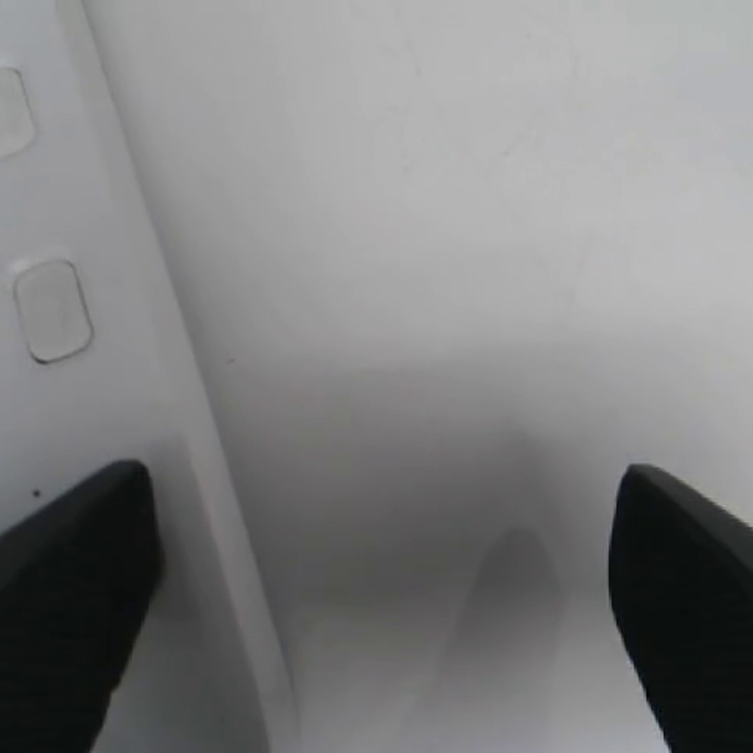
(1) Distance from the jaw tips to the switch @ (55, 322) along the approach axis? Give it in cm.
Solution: 2.5 cm
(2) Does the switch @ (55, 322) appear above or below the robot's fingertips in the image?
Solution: above
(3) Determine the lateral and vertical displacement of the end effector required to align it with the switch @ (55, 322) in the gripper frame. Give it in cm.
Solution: left by 5.5 cm and up by 3.0 cm
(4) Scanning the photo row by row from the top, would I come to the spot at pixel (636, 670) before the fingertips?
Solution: no
